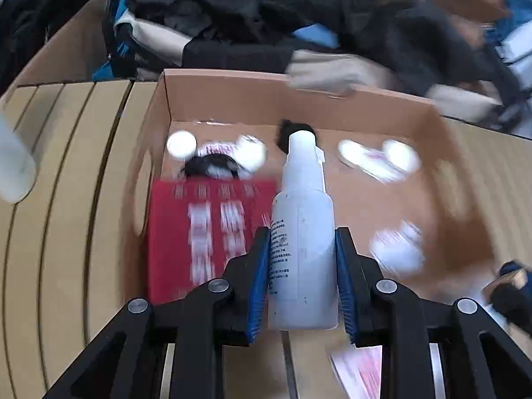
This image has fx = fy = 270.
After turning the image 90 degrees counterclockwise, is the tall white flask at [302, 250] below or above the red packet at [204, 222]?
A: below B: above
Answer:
B
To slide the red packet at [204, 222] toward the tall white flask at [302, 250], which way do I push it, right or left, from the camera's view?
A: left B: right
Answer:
B
